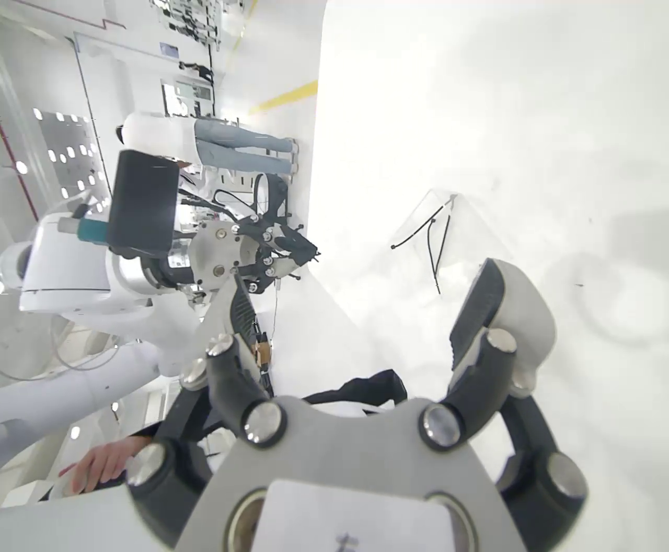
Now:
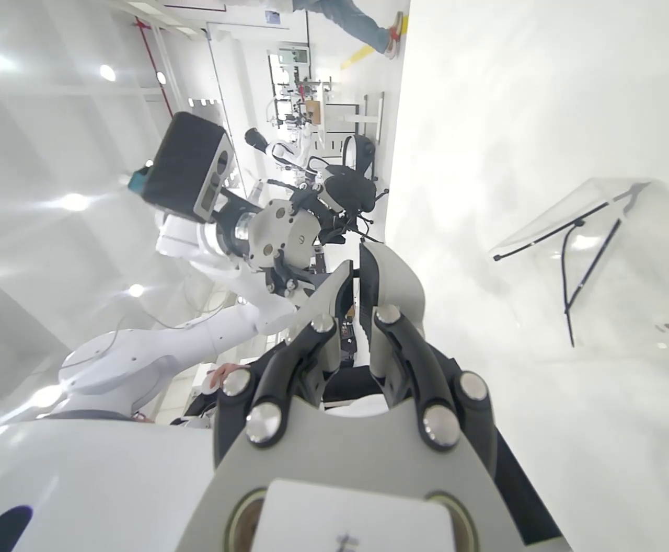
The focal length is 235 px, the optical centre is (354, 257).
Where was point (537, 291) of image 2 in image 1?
[419, 267]
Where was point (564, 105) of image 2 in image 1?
[416, 153]
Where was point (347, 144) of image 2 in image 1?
[258, 180]
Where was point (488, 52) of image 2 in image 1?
[374, 119]
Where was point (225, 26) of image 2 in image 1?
[102, 43]
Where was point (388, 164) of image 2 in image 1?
[302, 202]
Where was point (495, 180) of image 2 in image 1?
[387, 198]
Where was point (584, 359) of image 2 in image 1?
[446, 301]
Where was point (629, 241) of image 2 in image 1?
[454, 225]
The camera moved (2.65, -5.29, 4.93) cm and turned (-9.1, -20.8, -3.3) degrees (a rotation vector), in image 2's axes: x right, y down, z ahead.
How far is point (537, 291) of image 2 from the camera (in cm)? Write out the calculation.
Same point in image 1: (419, 267)
Lens distortion: small
Without the rotation = (419, 267) rotated by (9.1, 20.8, 3.3) degrees = (527, 235)
Shift in y = 235 - 291 = -56 px
Pixels from centre = 235 - 257 = -22 px
Depth = (focal length × move down - pixels from centre × move ahead) / shift = (235 × (-5.29) - (-22) × 4.93) / (-56) = (-1243.15 - (-108.46)) / (-56) = -1134.69 / (-56) = 20.3 cm
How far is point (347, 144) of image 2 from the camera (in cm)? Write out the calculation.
Same point in image 1: (258, 180)
Lens distortion: small
Without the rotation = (258, 180) rotated by (9.1, 20.8, 3.3) degrees = (351, 140)
Shift in x = 351 - 347 = 4 px, too small to triangulate
Depth by eye ≈ 283.4 cm
